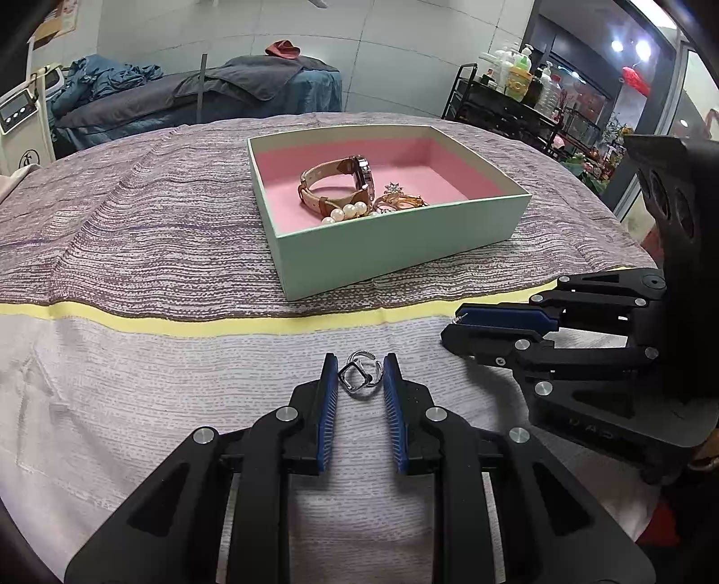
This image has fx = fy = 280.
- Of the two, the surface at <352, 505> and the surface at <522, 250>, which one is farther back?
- The surface at <522, 250>.
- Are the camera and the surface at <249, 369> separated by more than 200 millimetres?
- Nope.
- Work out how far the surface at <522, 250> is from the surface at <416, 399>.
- 191 millimetres.
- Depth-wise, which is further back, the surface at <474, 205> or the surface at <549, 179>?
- The surface at <549, 179>.
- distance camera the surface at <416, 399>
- 90 millimetres.
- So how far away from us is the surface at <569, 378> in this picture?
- 81 millimetres.
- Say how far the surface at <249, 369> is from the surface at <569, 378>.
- 142 millimetres.
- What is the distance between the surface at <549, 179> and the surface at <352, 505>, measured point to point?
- 525 millimetres.
